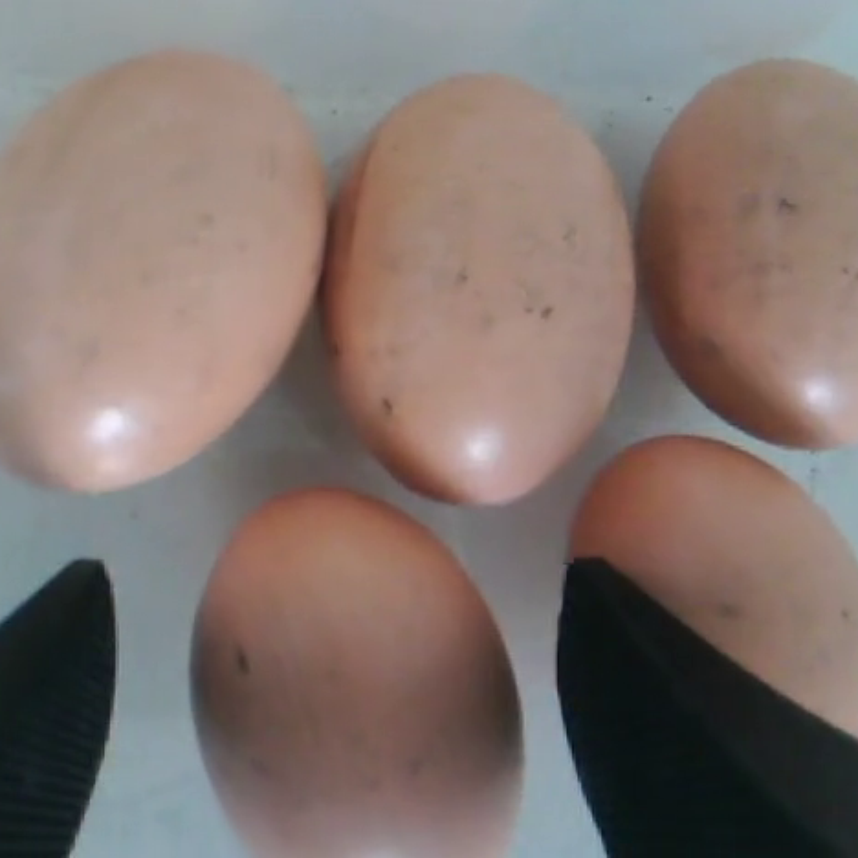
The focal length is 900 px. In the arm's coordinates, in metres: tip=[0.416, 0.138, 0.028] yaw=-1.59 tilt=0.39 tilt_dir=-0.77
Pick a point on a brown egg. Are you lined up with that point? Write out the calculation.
Brown egg: pixel (356, 692)
Where the gripper would land: (346, 619)
Error right in the image: about -0.004 m
Error up in the image: about -0.002 m
Image right, in the arm's axes = (cos(yaw), sin(yaw)) = (cos(-1.59), sin(-1.59)) = (-0.019, -1.000)
Image up, in the arm's axes = (-sin(yaw), cos(yaw)) = (1.000, -0.019)
Move = error right * image right + error up * image up = -0.004 * (-0.019, -1.000) + (-0.002) * (1.000, -0.019) = (-0.002, 0.004) m
Target = tip + move = (0.416, 0.138) + (-0.002, 0.004) = (0.414, 0.142) m
Length of the move = sqrt((-0.002)^2 + 0.004^2) = 0.004 m
Lined up (within 0.02 m)? 0.004 < 0.02, so yes
